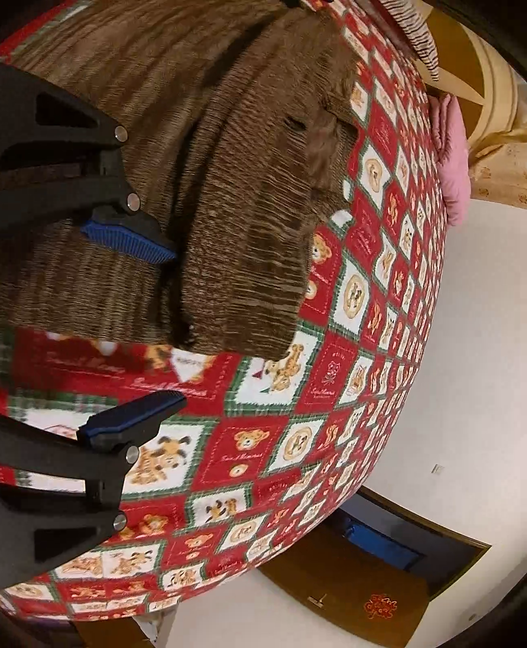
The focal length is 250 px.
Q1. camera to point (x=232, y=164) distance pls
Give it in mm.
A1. 122 mm

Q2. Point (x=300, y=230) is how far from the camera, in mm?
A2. 174 mm

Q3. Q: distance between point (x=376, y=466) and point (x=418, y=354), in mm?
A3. 1415 mm

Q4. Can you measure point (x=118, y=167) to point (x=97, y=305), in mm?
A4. 63 mm

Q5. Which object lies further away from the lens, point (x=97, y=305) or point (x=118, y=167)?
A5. Point (x=97, y=305)

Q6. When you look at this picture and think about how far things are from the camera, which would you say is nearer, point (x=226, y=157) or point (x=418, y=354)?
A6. Point (x=226, y=157)

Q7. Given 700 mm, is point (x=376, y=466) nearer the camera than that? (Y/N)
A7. N

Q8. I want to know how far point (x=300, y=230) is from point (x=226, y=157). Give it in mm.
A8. 80 mm

